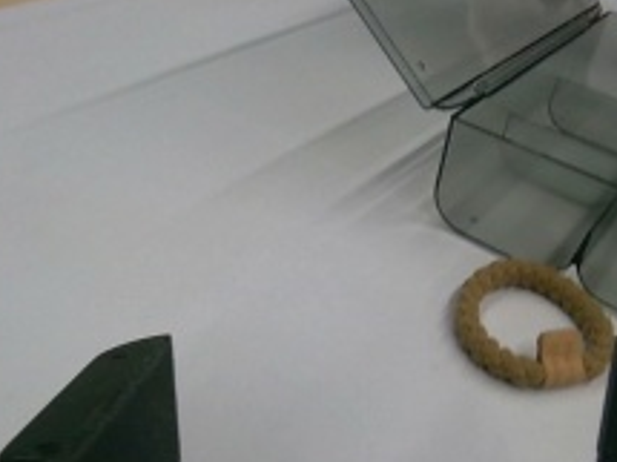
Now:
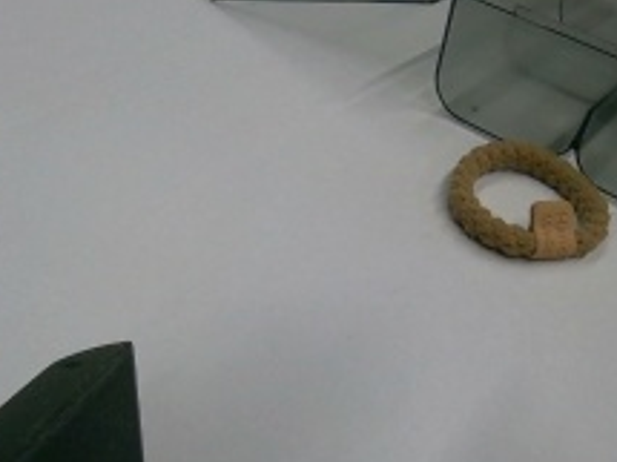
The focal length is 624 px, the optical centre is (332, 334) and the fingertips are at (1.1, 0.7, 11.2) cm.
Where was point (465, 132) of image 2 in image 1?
[465, 245]
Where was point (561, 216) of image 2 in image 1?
[569, 345]
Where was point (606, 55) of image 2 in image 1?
[589, 177]
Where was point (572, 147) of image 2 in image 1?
[573, 263]
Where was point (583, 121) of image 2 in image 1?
[584, 239]
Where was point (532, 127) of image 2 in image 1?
[531, 237]
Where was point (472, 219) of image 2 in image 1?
[479, 350]
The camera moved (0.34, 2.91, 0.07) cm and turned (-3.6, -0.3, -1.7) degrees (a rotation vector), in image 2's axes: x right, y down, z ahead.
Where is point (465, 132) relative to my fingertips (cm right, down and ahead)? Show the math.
Match in image 1: (465, 245)
Lens distortion: small
Corrected for the turn = (465, 245) rotated by (3.6, 0.3, 1.7) degrees = (473, 209)
Parallax in y = 209 - 132 = 77 px
Pixels from centre = 209 - 334 = -125 px
Depth = (focal length * move down - pixels from centre * move ahead) / parallax = (624 * 2.91 - (-125) * 0.07) / 77 = (1815.84 - (-8.75)) / 77 = 1824.59 / 77 = 23.7 cm
Right of the camera = (x - centre x) * depth / focal length = (465 - 332) * 23.7 / 624 = 5.1 cm
Down from the camera = (y - centre y) * depth / focal length = (132 - 334) * 23.7 / 624 = -7.7 cm
Offset = (right, down, depth) - fingertips = (5.1, -7.7, 23.7) - (1.1, 0.7, 11.2) = (4.0, -8.4, 12.5) cm
Between the fingers? no
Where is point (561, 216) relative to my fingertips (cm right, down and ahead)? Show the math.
Match in image 1: (569, 345)
Lens distortion: small
Corrected for the turn = (569, 345) rotated by (3.6, 0.3, 1.7) degrees = (573, 313)
Parallax in y = 313 - 216 = 97 px
Pixels from centre = 313 - 334 = -21 px
Depth = (focal length * move down - pixels from centre * move ahead) / parallax = (624 * 2.91 - (-21) * 0.07) / 97 = (1815.84 - (-1.47)) / 97 = 1817.31 / 97 = 18.7 cm
Right of the camera = (x - centre x) * depth / focal length = (561 - 332) * 18.7 / 624 = 6.9 cm
Down from the camera = (y - centre y) * depth / focal length = (216 - 334) * 18.7 / 624 = -3.5 cm
Offset = (right, down, depth) - fingertips = (6.9, -3.5, 18.7) - (1.1, 0.7, 11.2) = (5.8, -4.2, 7.5) cm
Between the fingers? no
